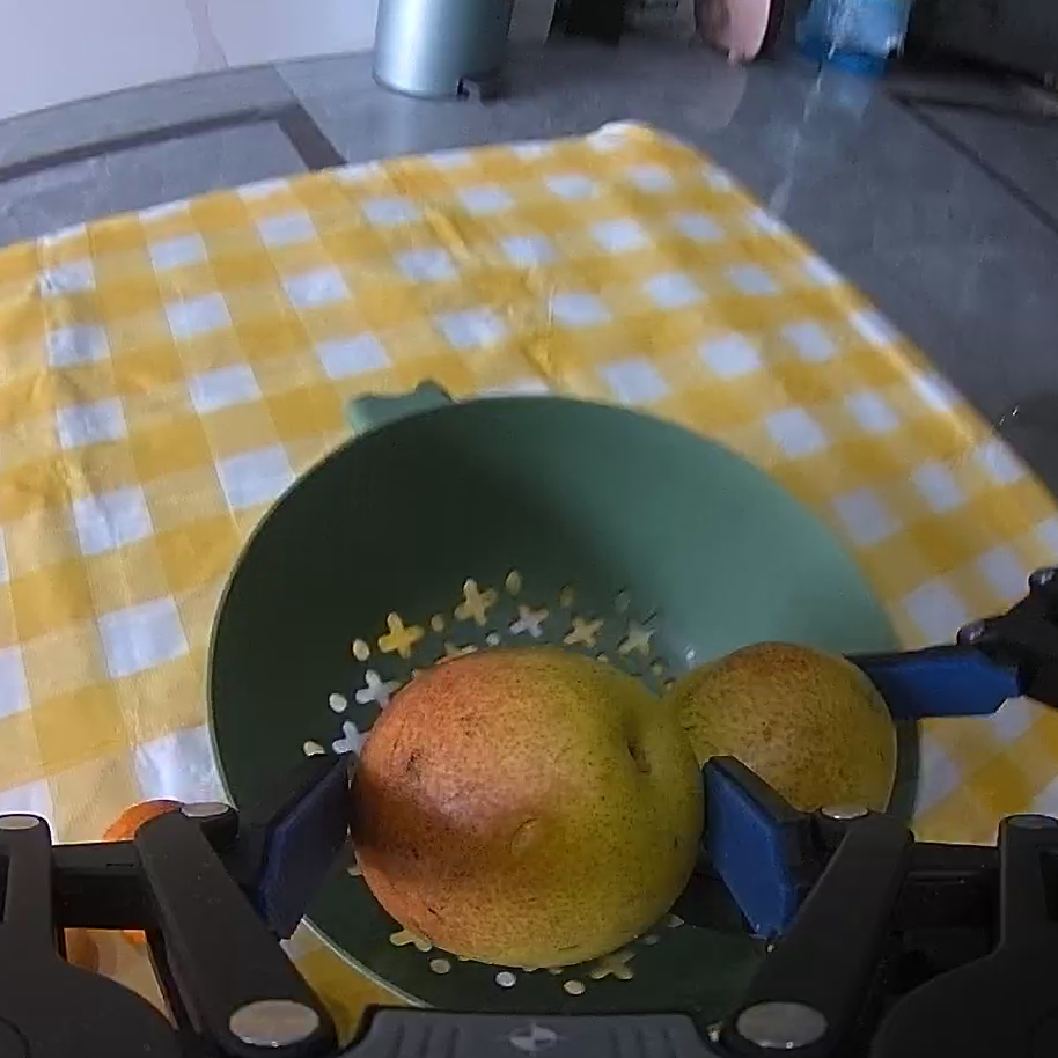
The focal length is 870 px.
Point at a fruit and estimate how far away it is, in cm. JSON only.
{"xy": [523, 788], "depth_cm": 12.7}
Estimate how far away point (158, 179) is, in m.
1.14
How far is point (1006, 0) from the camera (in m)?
2.01
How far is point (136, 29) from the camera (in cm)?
121.2
